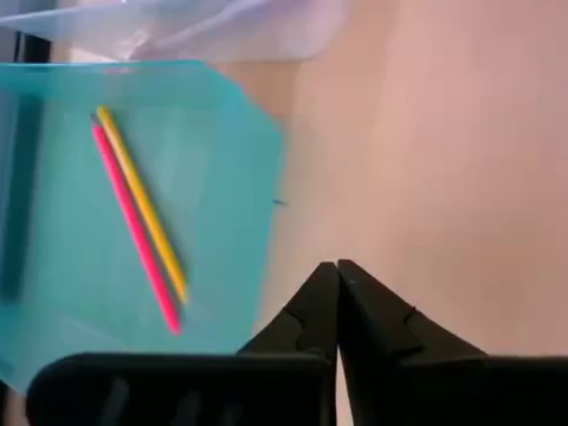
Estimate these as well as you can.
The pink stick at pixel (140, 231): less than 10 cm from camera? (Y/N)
N

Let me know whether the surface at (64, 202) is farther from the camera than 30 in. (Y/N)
N

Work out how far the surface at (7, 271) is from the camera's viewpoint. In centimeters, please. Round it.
29 cm

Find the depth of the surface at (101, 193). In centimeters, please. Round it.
26 cm

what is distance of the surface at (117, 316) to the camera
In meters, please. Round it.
0.25 m

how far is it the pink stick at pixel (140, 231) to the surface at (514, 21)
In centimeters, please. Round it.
22 cm

